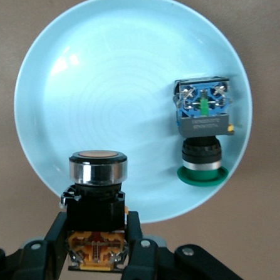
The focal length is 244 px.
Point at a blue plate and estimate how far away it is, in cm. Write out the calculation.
Position in the image: (99, 74)
Opposite edges: (21, 68), (248, 140)
Apparent span = sqrt((248 - 21)^2 + (140 - 68)^2) = 238 px
Physical span ≈ 18.1 cm
Depth = focal length * physical span / apparent span = 244 * 18.1 / 238 = 18.6 cm
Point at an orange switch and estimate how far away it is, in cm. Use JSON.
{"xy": [96, 231], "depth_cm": 13.8}
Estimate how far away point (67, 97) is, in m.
0.207
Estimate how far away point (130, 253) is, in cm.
11.3
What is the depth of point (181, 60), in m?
0.184
